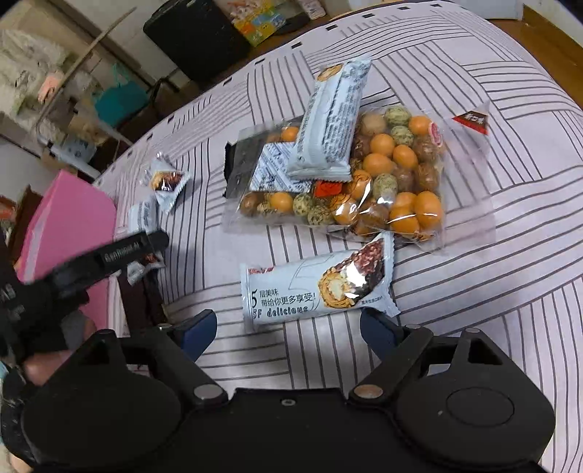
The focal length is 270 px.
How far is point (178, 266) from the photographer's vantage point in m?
0.22

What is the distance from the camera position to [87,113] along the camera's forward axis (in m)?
0.90

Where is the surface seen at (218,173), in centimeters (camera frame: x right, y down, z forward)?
(-6.3, -7.4, 23.9)

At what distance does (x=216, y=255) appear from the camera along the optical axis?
0.676 feet

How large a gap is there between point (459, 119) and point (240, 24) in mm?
1516

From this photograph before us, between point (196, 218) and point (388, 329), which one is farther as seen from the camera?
point (196, 218)

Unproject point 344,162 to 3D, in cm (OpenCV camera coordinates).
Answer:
(3.0, -4.8, 13.6)

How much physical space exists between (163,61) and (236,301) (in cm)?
166.6

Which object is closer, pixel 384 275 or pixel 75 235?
pixel 384 275

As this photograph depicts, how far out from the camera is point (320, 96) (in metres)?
0.14

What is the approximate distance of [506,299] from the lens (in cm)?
10.8

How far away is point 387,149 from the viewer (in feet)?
0.45

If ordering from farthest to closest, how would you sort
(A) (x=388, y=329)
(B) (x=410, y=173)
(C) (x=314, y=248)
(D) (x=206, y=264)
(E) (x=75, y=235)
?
(E) (x=75, y=235), (D) (x=206, y=264), (C) (x=314, y=248), (B) (x=410, y=173), (A) (x=388, y=329)

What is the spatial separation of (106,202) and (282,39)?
1.36 m

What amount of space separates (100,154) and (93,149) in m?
0.10

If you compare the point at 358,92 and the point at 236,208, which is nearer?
the point at 358,92

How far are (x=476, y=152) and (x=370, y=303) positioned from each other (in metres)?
0.12

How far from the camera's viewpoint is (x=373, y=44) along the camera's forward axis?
210 millimetres

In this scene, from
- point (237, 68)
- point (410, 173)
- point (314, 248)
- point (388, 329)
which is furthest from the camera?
point (237, 68)

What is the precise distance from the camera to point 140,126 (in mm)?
1207

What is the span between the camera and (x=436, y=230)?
0.13 metres

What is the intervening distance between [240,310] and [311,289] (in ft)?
0.18

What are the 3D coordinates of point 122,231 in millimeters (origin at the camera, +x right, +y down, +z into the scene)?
(-211, -29, 301)
